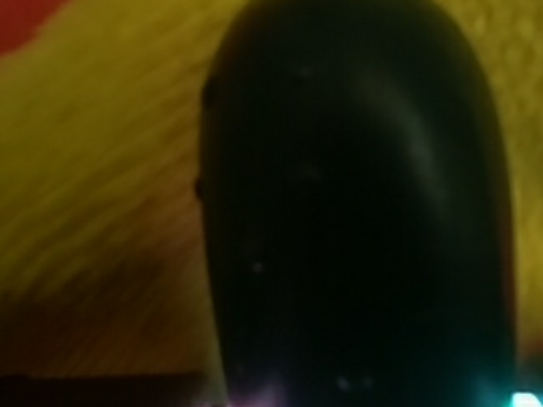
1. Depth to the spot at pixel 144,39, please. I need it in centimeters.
9.8 centimeters from the camera.
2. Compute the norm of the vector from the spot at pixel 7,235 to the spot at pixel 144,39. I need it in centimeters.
Approximately 4.2 centimeters.
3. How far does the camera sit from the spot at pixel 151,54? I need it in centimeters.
Depth: 9.8 centimeters.
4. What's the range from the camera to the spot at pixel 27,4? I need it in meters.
Maybe 0.103 meters.
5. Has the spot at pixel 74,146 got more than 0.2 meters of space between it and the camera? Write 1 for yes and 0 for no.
0
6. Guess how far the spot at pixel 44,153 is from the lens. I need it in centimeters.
It's about 10.1 centimeters away.
